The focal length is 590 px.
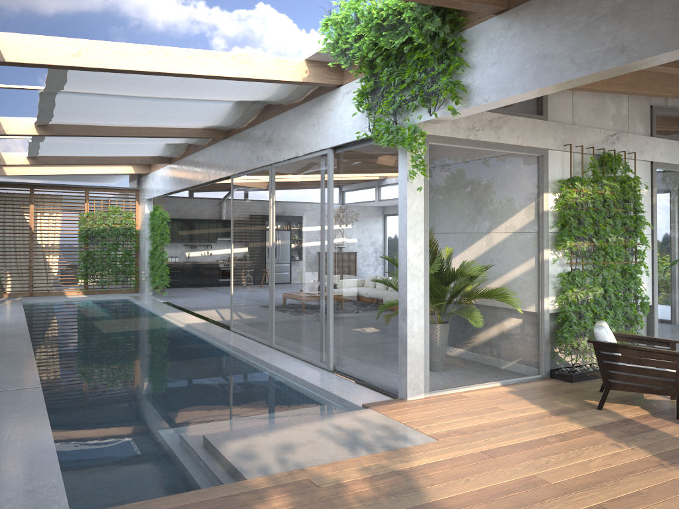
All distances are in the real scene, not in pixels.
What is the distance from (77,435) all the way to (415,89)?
4228 millimetres

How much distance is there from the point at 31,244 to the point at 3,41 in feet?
40.7

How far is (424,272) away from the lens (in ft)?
19.4

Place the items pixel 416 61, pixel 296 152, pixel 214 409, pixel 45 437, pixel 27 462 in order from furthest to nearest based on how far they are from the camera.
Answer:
pixel 296 152 > pixel 214 409 > pixel 416 61 > pixel 45 437 > pixel 27 462

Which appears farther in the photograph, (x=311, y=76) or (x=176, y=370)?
(x=176, y=370)

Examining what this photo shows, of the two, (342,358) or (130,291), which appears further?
(130,291)

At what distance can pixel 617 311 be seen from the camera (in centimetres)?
713

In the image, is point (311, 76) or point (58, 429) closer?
point (58, 429)

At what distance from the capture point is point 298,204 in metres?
7.98

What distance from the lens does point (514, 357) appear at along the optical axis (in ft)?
21.7

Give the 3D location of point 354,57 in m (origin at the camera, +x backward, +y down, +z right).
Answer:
(-5.88, -1.97, 0.15)

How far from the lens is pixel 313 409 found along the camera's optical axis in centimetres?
582

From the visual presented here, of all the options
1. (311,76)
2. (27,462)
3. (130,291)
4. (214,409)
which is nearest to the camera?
(27,462)

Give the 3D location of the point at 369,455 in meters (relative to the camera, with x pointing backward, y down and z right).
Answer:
(-4.33, 1.48, 0.22)

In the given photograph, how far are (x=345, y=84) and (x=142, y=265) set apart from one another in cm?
1197

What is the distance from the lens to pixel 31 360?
762cm

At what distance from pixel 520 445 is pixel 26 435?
3937mm

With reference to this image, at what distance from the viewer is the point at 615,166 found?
7.02 metres

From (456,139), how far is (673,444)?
11.1 ft

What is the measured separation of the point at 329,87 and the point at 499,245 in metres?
2.80

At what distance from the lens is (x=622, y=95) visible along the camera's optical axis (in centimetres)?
749

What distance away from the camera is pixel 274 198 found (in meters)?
8.69

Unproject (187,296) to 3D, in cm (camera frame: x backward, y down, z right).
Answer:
(-1650, 118, -425)
